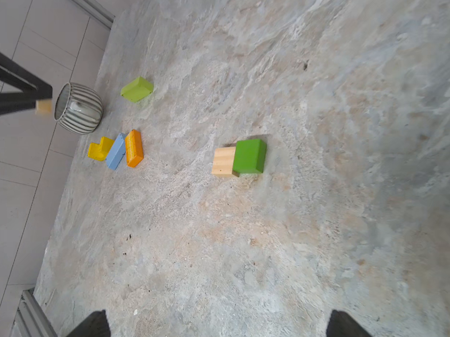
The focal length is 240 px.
if the hand moves 8 cm straight ahead, does it still fall short of the green cube at <249, 157>
A) Yes
B) No
A
How far should the hand move laterally to line up with the green cube at <249, 157>?
A) 3.7 cm to the right
B) 3.7 cm to the left
A
